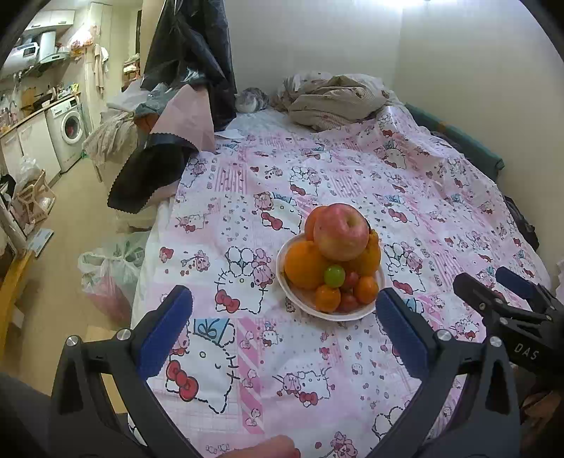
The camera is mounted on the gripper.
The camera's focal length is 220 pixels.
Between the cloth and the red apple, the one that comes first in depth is the red apple.
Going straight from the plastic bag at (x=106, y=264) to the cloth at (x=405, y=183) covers 108 cm.
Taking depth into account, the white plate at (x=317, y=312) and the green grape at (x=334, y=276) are 6 cm apart.
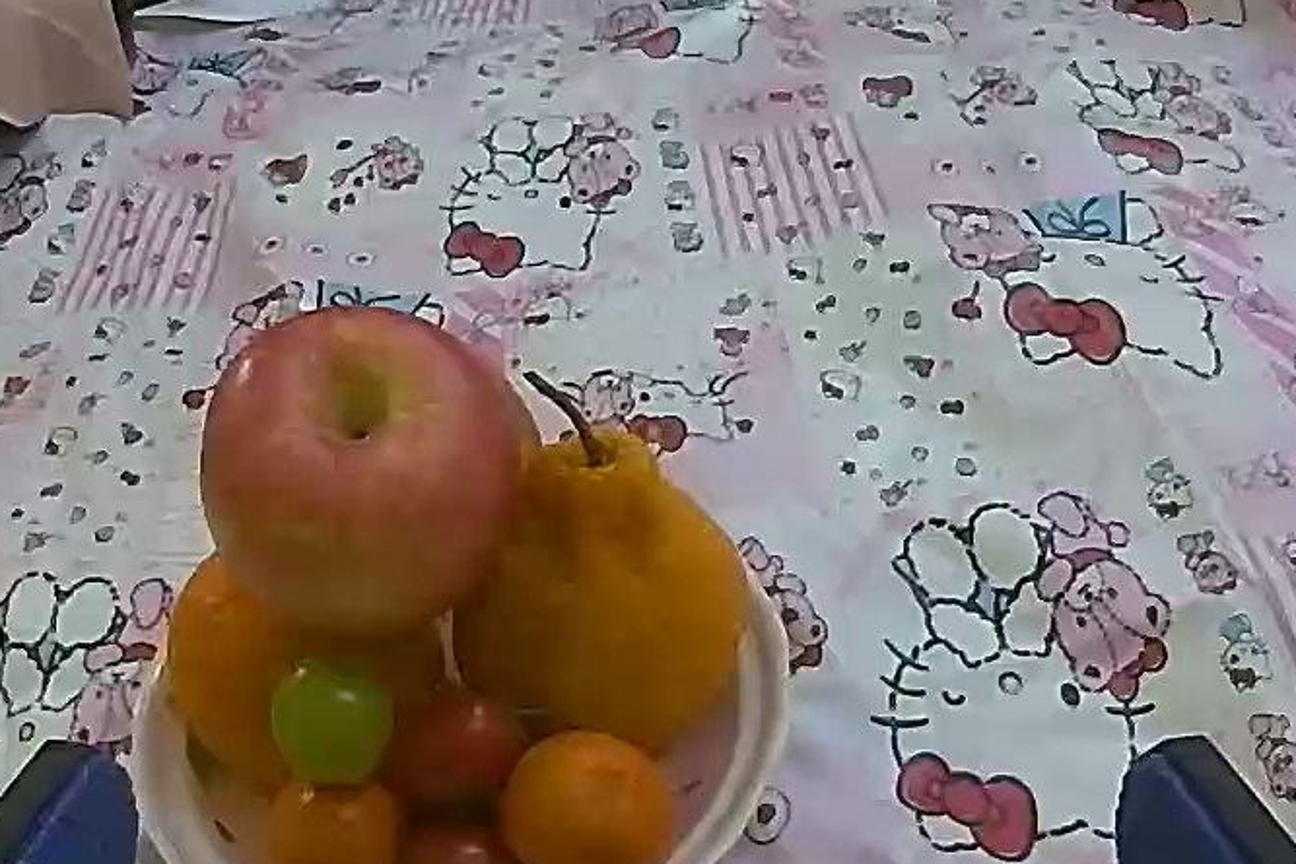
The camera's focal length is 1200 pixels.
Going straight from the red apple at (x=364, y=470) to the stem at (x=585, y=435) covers 7 cm.
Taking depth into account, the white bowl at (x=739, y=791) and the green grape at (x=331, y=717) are 11 cm apart.
